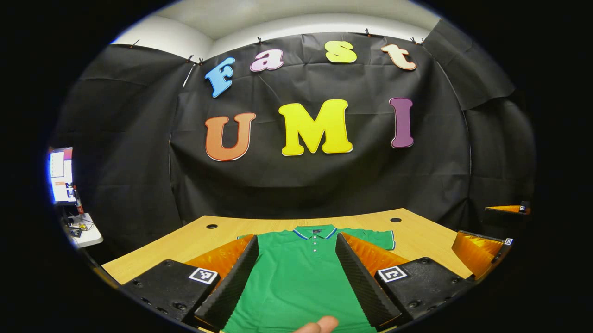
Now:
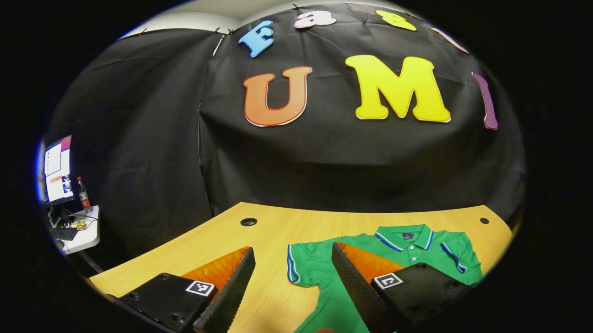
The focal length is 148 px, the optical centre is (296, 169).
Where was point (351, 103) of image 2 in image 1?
[279, 144]
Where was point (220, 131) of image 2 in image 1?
[187, 161]
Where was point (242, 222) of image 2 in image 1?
[207, 226]
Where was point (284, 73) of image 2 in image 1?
[235, 117]
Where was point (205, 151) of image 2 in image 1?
[176, 175]
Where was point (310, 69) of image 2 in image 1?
[254, 115]
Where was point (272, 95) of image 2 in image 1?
[226, 135]
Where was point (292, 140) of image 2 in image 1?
[238, 170]
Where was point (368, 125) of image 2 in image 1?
[290, 159]
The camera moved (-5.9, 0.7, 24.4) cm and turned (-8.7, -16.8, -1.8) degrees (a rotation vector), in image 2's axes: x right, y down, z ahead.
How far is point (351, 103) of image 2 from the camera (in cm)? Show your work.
In image 1: (279, 144)
Lens distortion: too large to triangulate
Estimated depth ~ 44.3 cm
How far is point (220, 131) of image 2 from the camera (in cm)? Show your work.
In image 1: (187, 161)
Lens distortion: too large to triangulate
Estimated depth ~ 60.9 cm
